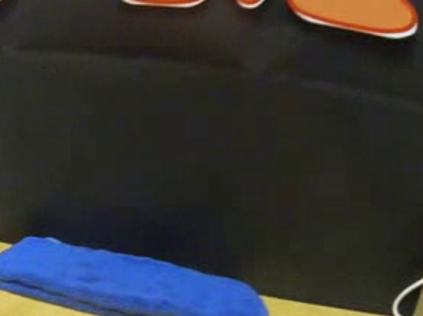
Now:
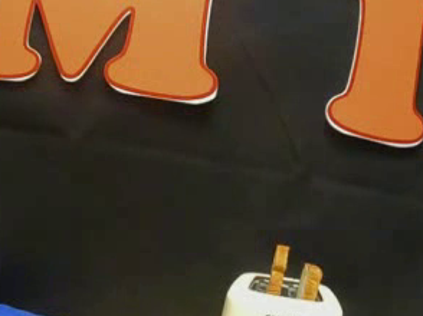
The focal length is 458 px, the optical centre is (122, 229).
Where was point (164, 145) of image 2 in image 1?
[362, 84]
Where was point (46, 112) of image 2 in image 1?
[218, 44]
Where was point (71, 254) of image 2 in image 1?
[253, 207]
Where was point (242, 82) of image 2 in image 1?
out of view
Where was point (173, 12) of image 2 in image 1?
out of view
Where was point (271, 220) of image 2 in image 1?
out of view
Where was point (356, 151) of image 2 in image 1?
out of view
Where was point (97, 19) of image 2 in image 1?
out of view
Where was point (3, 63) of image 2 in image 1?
out of view
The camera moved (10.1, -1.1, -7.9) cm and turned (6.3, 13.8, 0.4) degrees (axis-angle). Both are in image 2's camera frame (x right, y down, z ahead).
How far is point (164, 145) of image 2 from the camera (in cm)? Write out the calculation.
Same point in image 1: (362, 84)
Lens distortion: too large to triangulate
Depth ≈ 60.4 cm
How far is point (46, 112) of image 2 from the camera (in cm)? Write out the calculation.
Same point in image 1: (218, 44)
Lens distortion: too large to triangulate
Depth ≈ 62.0 cm
